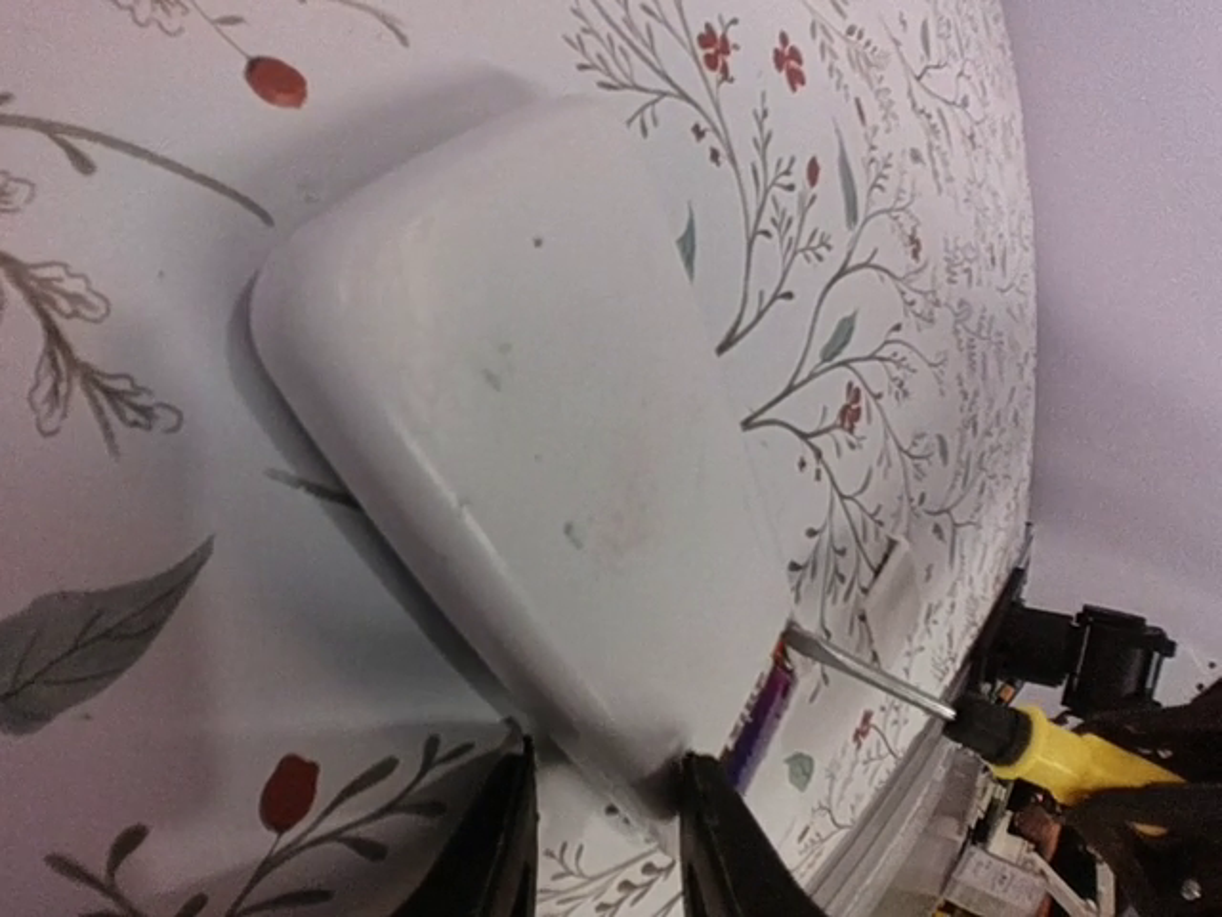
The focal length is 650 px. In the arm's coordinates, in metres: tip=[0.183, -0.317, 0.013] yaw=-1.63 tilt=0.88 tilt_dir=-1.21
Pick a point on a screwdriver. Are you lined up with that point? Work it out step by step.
Screwdriver: pixel (1020, 744)
Spot straight below the gripper: (608, 780)
Offset right in the image ≈ 0.080 m
Offset up in the image ≈ -0.017 m, ignoring height (the point only appears above the landing spot because of the viewpoint)
Image right, in the arm's axes = (cos(yaw), sin(yaw)) = (cos(-1.63), sin(-1.63)) = (-0.059, -0.998)
Image up, in the arm's axes = (-sin(yaw), cos(yaw)) = (0.998, -0.059)
Move = offset right × image right + offset up × image up = 0.080 × (-0.059, -0.998) + (-0.017) × (0.998, -0.059) = (-0.022, -0.079) m
Goal = tip + move = (0.183, -0.317) + (-0.022, -0.079) = (0.161, -0.396) m
Distance to move = √((-0.022)² + (-0.079)²) = 0.082 m
Lined up (within 0.02 m)? 0.082 ≥ 0.02, so no
